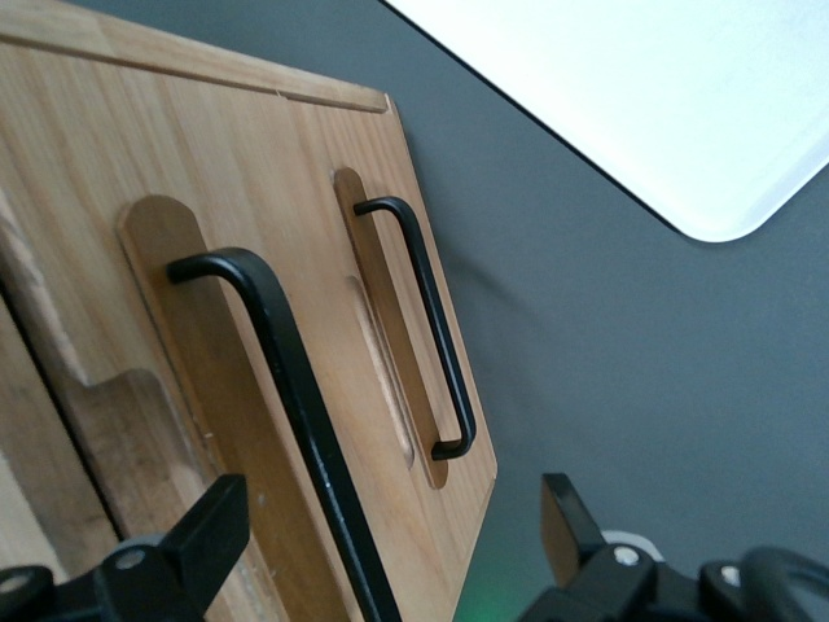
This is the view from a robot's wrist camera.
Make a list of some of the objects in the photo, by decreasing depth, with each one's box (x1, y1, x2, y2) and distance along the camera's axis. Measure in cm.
- white tray: [386, 0, 829, 242], 32.9 cm
- wooden cabinet: [0, 0, 496, 621], 14.9 cm

